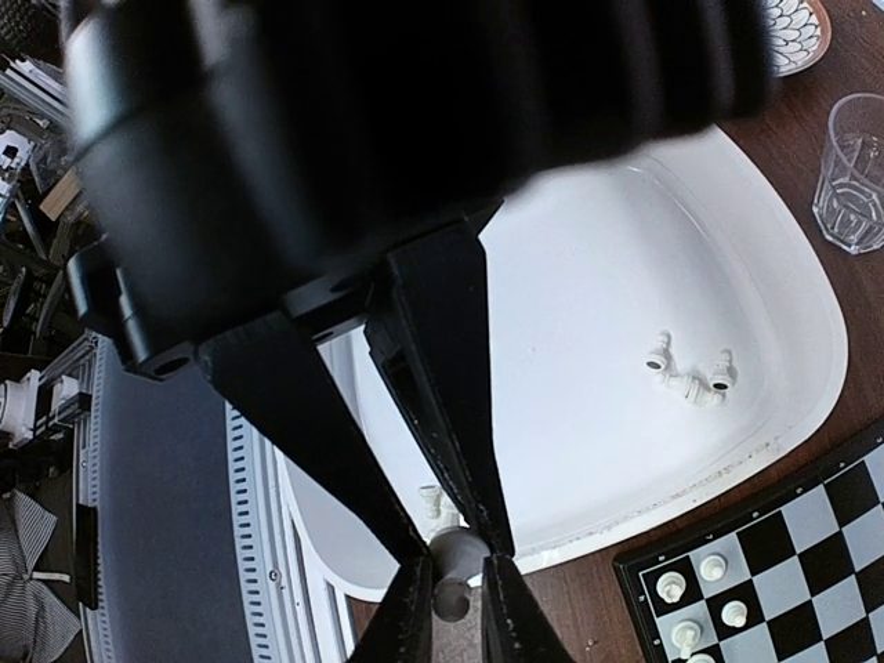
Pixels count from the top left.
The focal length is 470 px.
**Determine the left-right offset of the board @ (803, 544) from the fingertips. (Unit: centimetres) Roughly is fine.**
Close to 21 cm right.

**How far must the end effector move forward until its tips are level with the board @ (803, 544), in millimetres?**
Something like 73 mm.

